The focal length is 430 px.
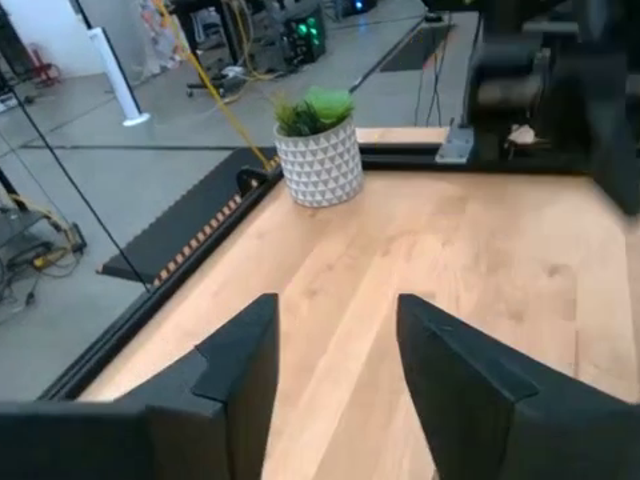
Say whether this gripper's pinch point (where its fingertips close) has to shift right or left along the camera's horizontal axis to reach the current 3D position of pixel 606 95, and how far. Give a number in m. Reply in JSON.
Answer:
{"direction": "right", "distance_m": 0.134}

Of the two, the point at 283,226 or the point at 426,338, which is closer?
the point at 426,338

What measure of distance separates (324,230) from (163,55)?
6002 mm

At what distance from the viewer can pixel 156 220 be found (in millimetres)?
2647

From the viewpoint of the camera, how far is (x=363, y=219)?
26.50 inches

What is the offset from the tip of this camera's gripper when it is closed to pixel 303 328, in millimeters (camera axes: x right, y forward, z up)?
(-25, 402, -85)

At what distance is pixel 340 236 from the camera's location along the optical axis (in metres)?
0.646

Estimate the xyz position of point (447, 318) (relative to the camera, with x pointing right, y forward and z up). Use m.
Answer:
(0.027, 0.092, -0.016)

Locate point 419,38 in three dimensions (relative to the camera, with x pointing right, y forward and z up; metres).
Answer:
(1.094, 4.844, 2.238)

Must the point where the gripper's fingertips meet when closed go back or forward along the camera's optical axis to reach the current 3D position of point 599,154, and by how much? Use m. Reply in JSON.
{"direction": "forward", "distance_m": 0.108}

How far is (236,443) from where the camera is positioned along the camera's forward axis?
0.065 meters

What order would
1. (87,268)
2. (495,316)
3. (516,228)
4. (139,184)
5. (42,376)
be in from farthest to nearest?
(139,184) > (87,268) > (42,376) > (516,228) > (495,316)

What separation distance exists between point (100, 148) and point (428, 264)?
169.00 inches

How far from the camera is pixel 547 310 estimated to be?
1.529 feet

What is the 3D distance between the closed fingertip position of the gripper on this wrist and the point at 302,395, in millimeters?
357

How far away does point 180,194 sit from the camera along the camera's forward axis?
292.8 cm

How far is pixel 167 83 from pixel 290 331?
579.4 cm

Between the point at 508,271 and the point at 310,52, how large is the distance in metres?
4.864

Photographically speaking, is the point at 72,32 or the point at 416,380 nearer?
the point at 416,380

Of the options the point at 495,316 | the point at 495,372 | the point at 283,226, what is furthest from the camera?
the point at 283,226

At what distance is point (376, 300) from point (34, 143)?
15.864 ft

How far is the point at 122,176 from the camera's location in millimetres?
3398

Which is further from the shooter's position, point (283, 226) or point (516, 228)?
point (283, 226)

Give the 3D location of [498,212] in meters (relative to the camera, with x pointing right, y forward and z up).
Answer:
(0.249, 0.619, 0.038)

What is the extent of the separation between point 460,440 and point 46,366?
218.4cm

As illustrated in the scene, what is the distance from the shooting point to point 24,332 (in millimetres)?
2029

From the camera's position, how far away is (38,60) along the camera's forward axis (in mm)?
5499
